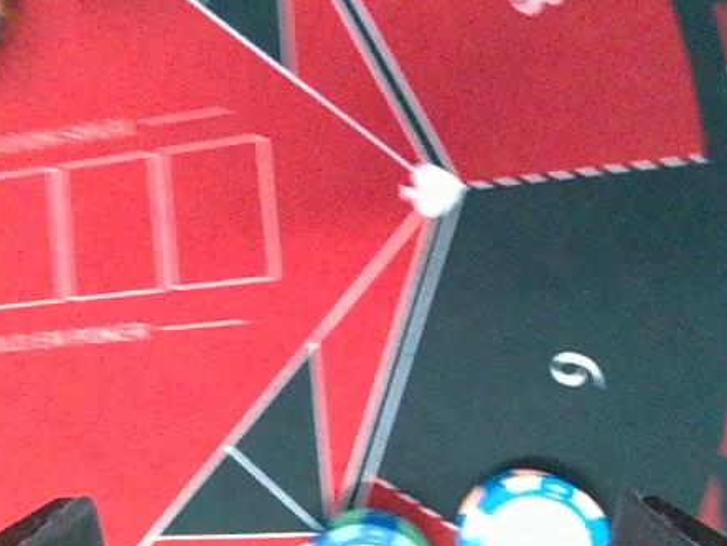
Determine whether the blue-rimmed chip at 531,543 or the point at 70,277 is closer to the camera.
the blue-rimmed chip at 531,543
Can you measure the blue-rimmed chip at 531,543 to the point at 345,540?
5.2 centimetres
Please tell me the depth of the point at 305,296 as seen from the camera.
19.9 centimetres
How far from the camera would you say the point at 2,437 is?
21.3 centimetres
